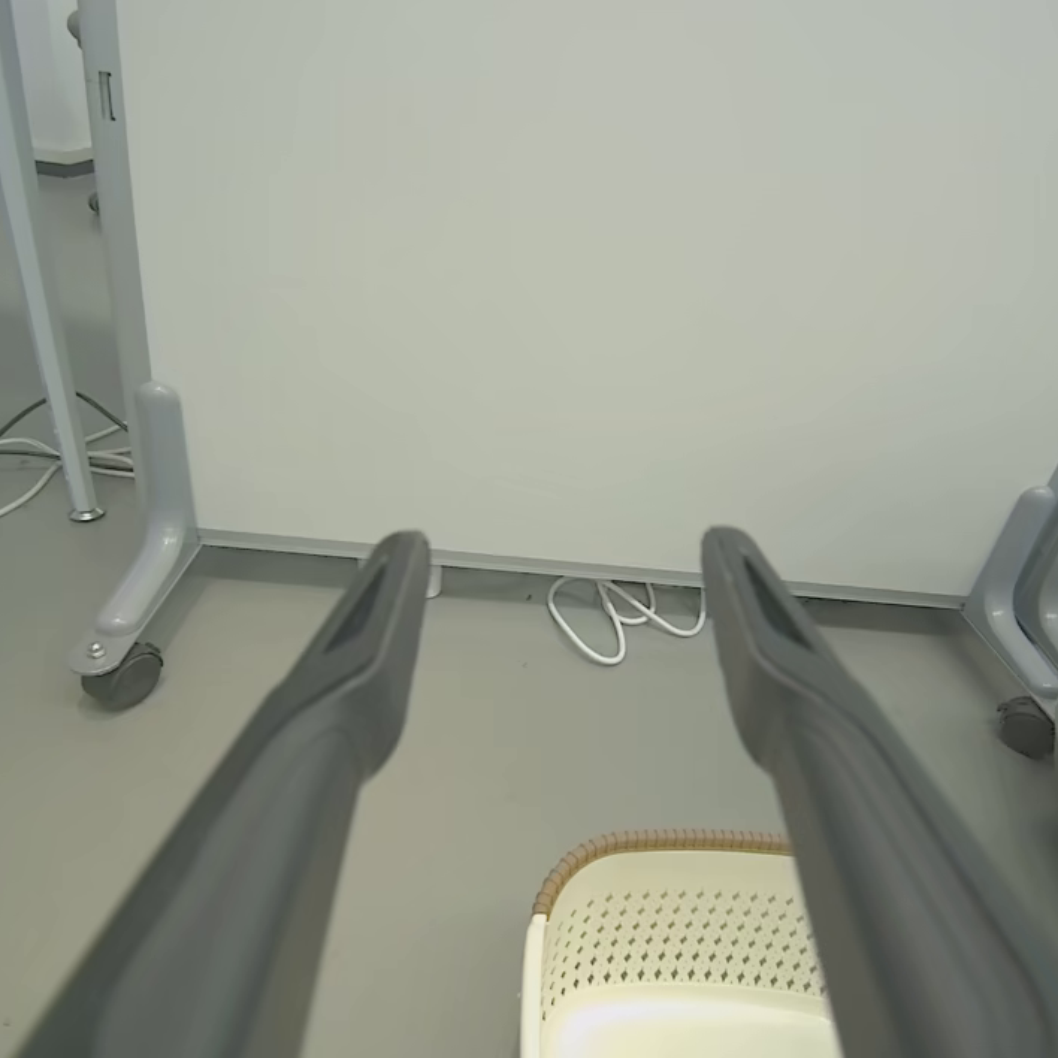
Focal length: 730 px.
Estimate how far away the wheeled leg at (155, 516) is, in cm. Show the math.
Actual size ≈ 28.4 cm
Edge pixels: (108, 705), (181, 412)
Size in pixels = √((181 - 108)² + (705 - 412)²) = 302 px
Depth = focal length × actual size / size in pixels = 730 × 28.4 / 302 = 68.6 cm
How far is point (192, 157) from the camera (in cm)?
60.5
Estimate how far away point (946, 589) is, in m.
0.90
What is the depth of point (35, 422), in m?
1.06
